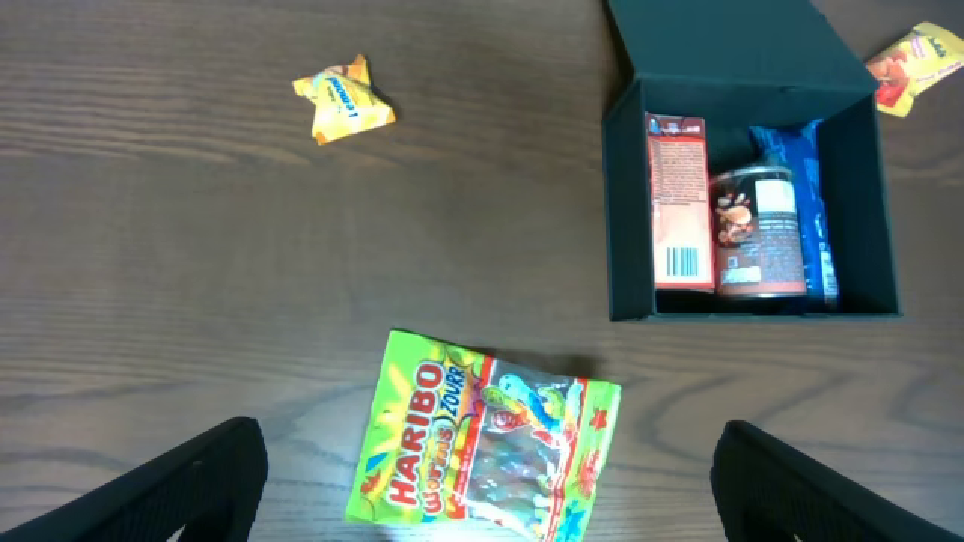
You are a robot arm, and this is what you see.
Input: how far ahead along the gripper direction is the small yellow packet at (353, 112)
Reply in plain English.
Output: Moving straight along its axis, the tool tip reaches the level of the small yellow packet at (353, 112) after 33.0 cm.
Input: What translation, sideways and vertical only, points the jaws at the small yellow packet at (353, 112)? Reply in plain English.
Output: Along its own axes, the gripper should go toward the small yellow packet at (353, 112) by 10.5 cm left and 1.6 cm up.
